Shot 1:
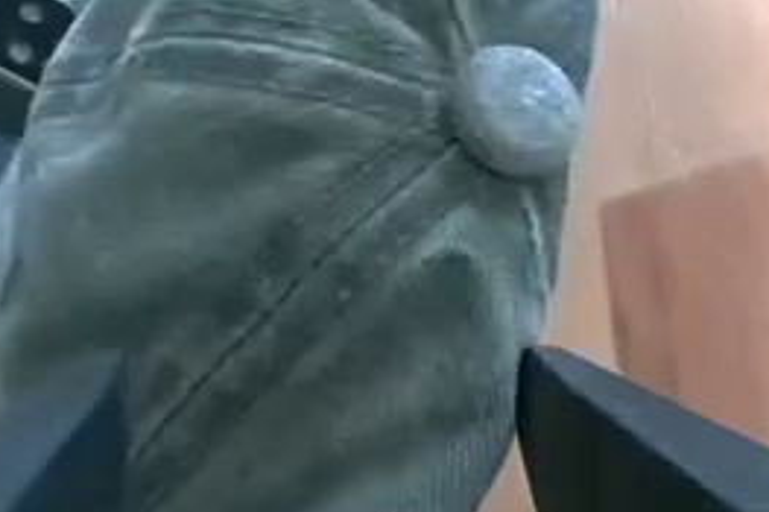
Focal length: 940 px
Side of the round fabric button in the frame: right.
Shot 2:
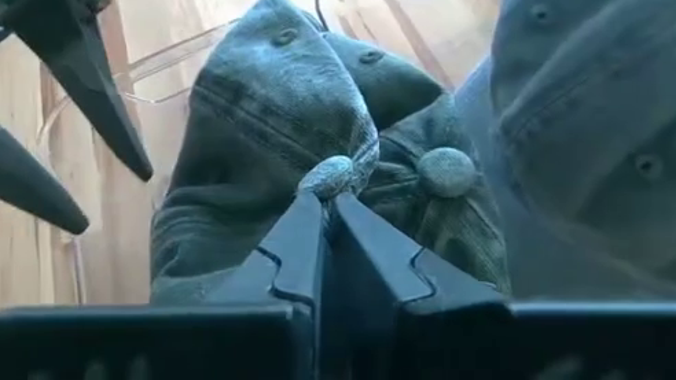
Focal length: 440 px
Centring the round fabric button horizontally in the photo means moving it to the left.
